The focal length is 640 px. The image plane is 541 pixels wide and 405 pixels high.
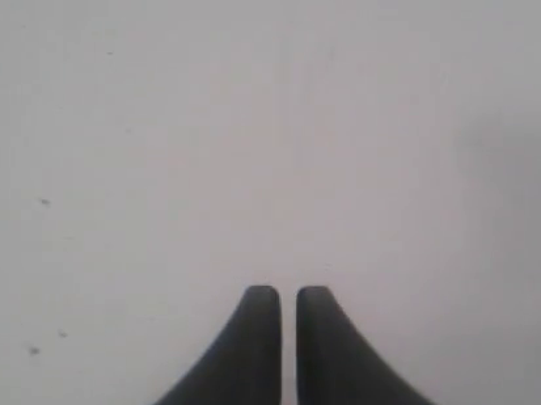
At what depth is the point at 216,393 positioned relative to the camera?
0.078 metres

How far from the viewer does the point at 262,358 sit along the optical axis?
0.089 m

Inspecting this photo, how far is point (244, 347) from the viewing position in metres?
0.090

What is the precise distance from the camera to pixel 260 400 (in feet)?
0.258

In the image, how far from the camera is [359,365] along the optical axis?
0.086 meters

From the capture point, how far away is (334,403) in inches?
3.00
